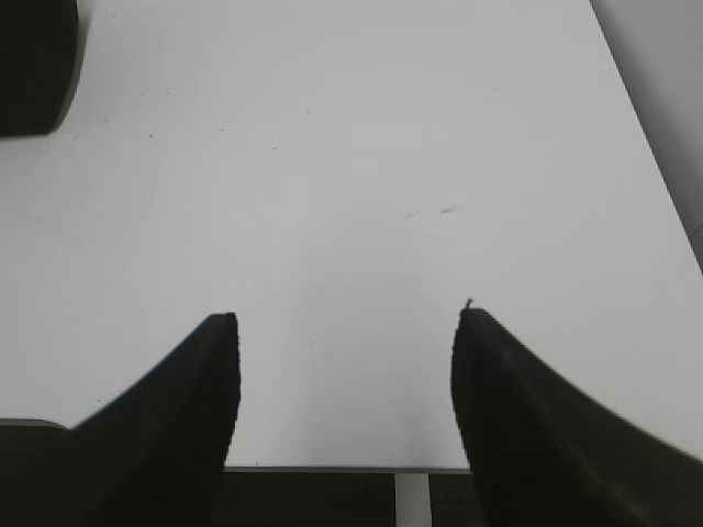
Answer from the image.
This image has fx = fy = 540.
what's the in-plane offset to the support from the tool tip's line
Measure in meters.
0.038 meters to the right, then 0.189 meters down
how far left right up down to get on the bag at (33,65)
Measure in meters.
0.221 meters to the left, then 0.028 meters up
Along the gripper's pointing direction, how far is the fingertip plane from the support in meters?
around 0.121 meters
